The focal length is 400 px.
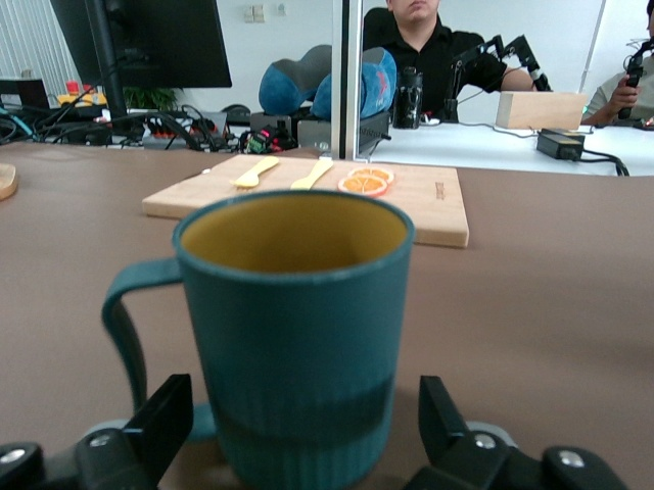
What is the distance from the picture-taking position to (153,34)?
923 millimetres

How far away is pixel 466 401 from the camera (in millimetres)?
190

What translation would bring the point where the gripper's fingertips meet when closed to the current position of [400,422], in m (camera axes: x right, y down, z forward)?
(0.042, 0.016, 0.015)

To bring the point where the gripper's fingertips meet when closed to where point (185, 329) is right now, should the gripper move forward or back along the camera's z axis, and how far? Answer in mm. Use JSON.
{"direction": "forward", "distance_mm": 76}

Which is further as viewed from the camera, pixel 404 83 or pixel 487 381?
pixel 404 83

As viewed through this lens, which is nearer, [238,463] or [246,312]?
[246,312]

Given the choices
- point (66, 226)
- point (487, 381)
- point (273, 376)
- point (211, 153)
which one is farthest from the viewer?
point (211, 153)

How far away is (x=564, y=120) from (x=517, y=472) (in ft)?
3.959

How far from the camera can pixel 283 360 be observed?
0.374 feet

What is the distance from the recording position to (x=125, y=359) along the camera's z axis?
0.138m

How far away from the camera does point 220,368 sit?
12.5cm

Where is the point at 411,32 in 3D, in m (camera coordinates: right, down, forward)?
(0.312, -0.838, 1.515)

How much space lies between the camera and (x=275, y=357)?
4.48 inches

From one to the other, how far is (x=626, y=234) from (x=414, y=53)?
1.386 m

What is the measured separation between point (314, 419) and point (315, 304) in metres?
0.045

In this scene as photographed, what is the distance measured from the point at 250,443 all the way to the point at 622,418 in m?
0.169

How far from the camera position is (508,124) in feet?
3.543

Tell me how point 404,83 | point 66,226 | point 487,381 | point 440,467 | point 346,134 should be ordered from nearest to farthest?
point 440,467 < point 487,381 < point 66,226 < point 346,134 < point 404,83

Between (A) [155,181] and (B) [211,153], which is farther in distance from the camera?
(B) [211,153]

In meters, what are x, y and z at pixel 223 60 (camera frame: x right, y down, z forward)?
(-0.247, -0.437, 0.910)

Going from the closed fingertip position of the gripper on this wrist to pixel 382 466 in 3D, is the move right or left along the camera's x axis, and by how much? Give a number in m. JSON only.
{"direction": "right", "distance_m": 0.032}

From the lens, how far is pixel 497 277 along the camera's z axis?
0.303 metres

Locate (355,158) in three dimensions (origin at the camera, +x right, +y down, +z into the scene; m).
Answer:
(0.040, -0.146, 0.638)

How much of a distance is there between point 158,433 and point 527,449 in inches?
5.76

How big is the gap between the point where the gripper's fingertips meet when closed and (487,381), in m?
0.099

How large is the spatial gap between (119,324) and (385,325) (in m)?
0.088

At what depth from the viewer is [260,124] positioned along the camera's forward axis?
843 mm
